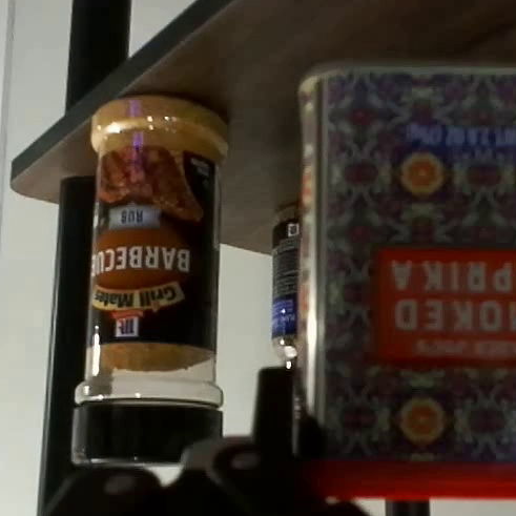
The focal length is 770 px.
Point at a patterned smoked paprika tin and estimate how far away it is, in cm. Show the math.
Position in the image: (472, 365)
Edge pixels: (470, 67), (470, 495)
Span in the image = 495 - 67 = 428 px
True span: about 7.7 cm
Depth = focal length * true span / span in the image = 770 * 7.7 / 428 = 13.9 cm
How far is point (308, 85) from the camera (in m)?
0.145
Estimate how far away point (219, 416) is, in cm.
29.1
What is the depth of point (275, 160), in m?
0.351
